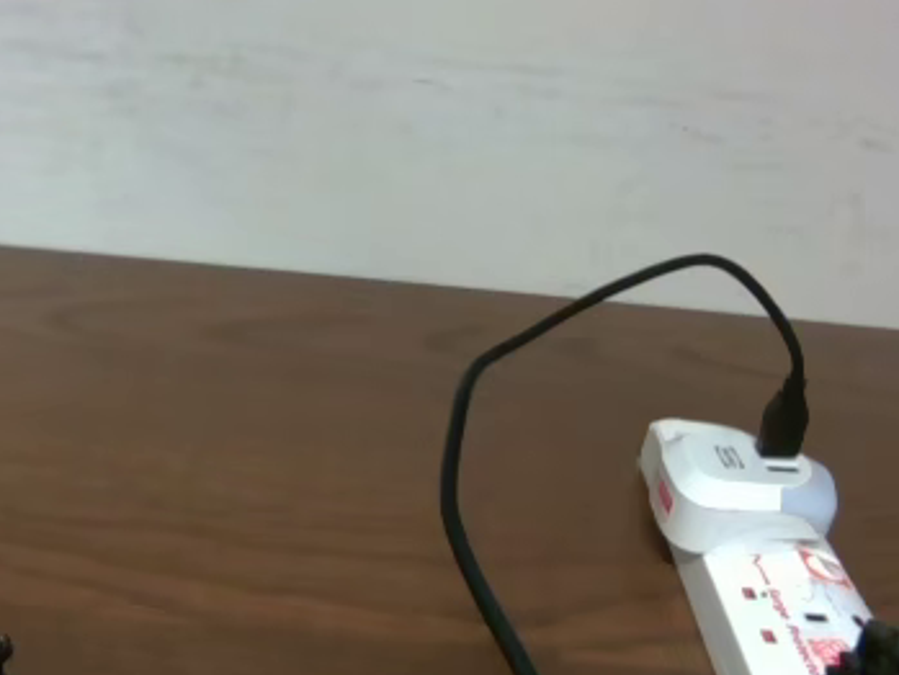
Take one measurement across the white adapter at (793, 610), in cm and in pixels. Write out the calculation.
Physical span ≈ 6.2 cm
Edges: (705, 644), (852, 588)
Span in the image = √((852 - 705)² + (644 - 588)²) = 157 px
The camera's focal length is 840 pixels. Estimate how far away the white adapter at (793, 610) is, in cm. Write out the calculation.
Depth = focal length × physical span / span in the image = 840 × 6.2 / 157 = 33.2 cm
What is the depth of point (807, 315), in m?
0.604
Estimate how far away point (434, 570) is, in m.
0.354
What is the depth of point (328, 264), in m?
0.603
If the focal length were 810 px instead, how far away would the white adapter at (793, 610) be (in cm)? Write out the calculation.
Depth = focal length × physical span / span in the image = 810 × 6.2 / 157 = 32.0 cm
